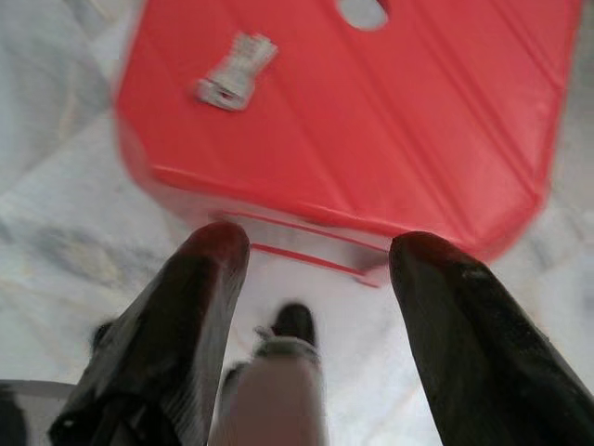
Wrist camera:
[request] From the camera, how far is the point at column 523, row 57? Answer in millimeters. Roughly is fine.
[reply] 221
[request] what is distance of the point at column 343, row 344 to the camera
Answer in millimeters. Roughly is fine.
[reply] 620
[request] Is the point at column 301, row 36 or the point at column 71, row 60 the nearer one?
[reply] point at column 301, row 36
